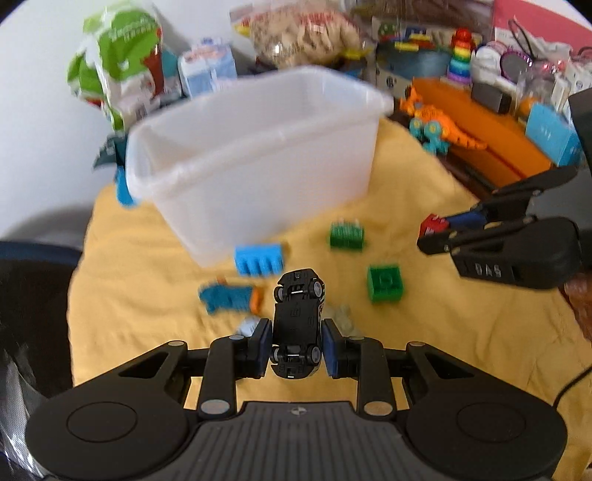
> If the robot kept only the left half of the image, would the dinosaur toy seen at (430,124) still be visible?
no
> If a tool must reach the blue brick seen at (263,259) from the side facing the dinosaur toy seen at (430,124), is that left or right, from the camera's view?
right
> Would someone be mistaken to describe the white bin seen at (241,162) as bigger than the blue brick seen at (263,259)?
no
